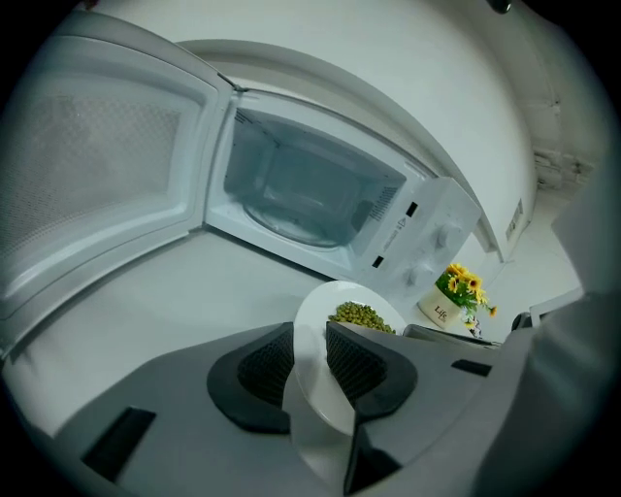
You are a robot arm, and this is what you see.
Of pixel (x=285, y=207) and the beans seen at (x=361, y=315), nearest the camera position is the beans seen at (x=361, y=315).
Of pixel (x=441, y=297) and pixel (x=300, y=196), nearest the camera position is pixel (x=441, y=297).
Of pixel (x=407, y=161) and pixel (x=206, y=214), nearest the camera position is pixel (x=407, y=161).
Of pixel (x=179, y=286) and pixel (x=290, y=153), nearest the camera position is pixel (x=179, y=286).
Measured point to point, pixel (x=206, y=214) and pixel (x=441, y=297) are 23 inches apart.
